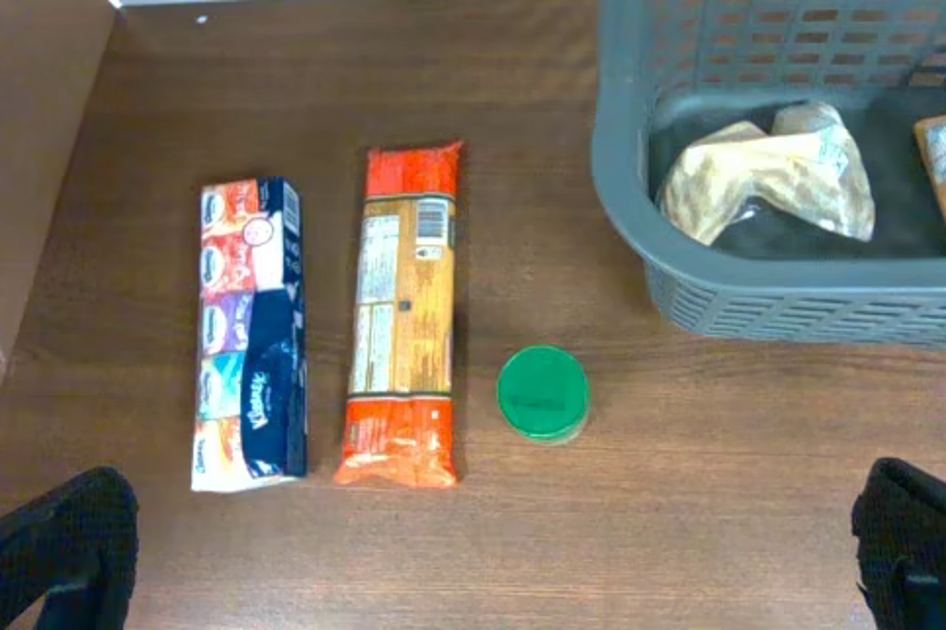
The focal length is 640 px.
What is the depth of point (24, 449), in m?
0.57
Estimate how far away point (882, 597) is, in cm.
9.2
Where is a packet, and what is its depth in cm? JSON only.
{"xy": [397, 435], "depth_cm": 50.6}
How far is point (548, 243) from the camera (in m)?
0.58
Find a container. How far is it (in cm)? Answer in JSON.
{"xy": [870, 20], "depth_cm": 48.9}
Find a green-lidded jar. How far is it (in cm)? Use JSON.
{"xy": [544, 386], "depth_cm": 45.3}
